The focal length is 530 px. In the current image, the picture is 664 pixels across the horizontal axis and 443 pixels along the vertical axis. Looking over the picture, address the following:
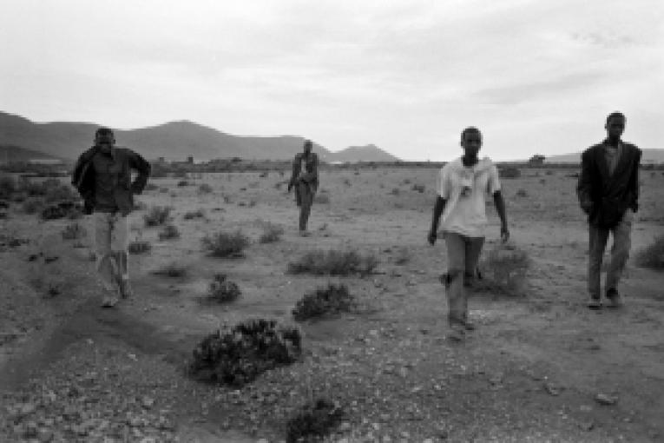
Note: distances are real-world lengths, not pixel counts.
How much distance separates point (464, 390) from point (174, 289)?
4.39 m

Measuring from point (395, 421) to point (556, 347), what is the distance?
1.94 metres

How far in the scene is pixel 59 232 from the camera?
11359 millimetres

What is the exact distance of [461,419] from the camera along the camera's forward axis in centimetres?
407

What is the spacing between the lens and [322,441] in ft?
12.8

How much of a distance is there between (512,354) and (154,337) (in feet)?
11.9

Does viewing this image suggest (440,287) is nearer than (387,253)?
Yes

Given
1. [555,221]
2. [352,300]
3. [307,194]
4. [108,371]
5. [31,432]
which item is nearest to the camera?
[31,432]

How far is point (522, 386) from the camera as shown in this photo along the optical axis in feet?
14.4

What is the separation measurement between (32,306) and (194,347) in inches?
108

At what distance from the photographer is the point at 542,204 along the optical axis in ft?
58.1

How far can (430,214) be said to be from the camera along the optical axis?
1620 centimetres

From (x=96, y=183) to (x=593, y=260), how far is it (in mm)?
5924

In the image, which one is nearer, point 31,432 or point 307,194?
point 31,432

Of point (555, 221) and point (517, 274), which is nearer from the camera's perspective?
point (517, 274)

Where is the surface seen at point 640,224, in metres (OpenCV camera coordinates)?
(8.29, 0.08, 14.14)

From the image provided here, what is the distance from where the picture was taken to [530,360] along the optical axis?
474 cm

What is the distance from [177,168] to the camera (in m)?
43.2

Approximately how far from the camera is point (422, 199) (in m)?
19.3

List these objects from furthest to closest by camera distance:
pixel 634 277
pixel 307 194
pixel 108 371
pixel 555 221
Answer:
pixel 555 221
pixel 307 194
pixel 634 277
pixel 108 371

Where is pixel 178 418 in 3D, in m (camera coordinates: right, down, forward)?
(-1.25, 1.59, 4.27)

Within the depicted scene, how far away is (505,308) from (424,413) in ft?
8.08

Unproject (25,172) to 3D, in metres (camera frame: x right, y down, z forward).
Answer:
(-21.19, -3.39, 36.44)
